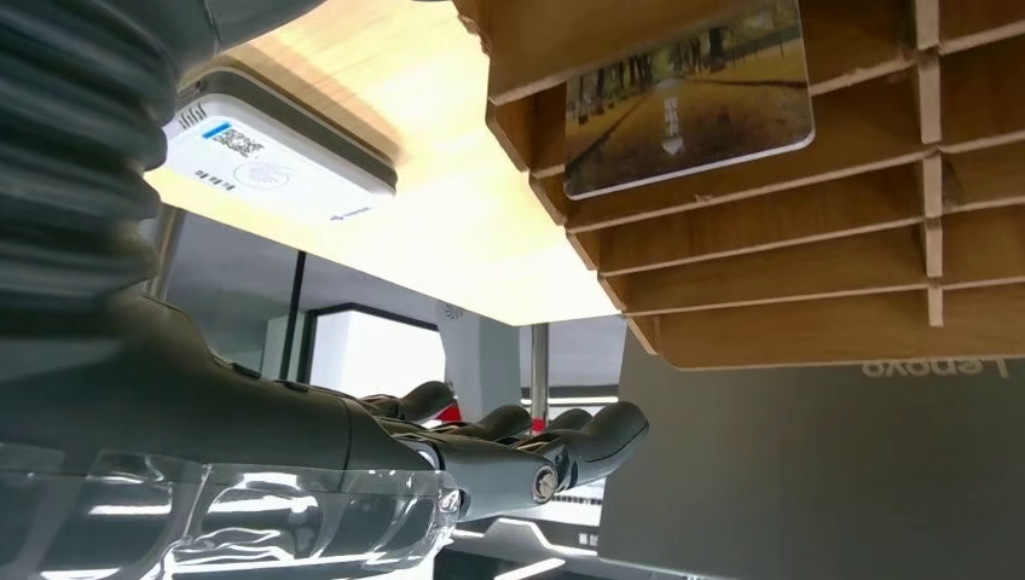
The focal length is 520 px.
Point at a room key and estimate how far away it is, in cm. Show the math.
Position in the image: (689, 104)
Opposite edges: (565, 126), (806, 69)
Apparent span = √((806 - 565)² + (126 - 69)²) = 248 px
Real span ≈ 5.6 cm
Distance from the camera = focal length · real span / apparent span = 520 · 5.6 / 248 = 11.7 cm
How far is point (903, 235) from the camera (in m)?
0.170
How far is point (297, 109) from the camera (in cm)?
29.3
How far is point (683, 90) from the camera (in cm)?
12.2
